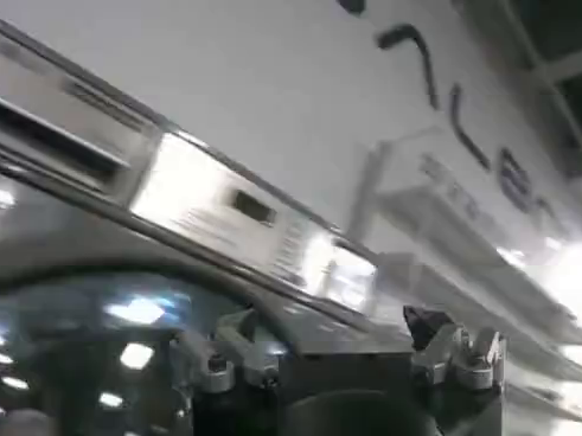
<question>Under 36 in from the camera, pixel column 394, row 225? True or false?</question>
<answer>false</answer>
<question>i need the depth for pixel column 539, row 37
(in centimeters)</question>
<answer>~338.1 cm</answer>
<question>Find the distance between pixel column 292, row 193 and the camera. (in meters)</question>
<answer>~1.702 m</answer>
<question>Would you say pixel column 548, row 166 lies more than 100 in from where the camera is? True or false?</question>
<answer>true</answer>
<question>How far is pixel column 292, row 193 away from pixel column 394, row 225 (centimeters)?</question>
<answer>~62.3 cm</answer>
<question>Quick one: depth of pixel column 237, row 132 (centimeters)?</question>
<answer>~156.2 cm</answer>
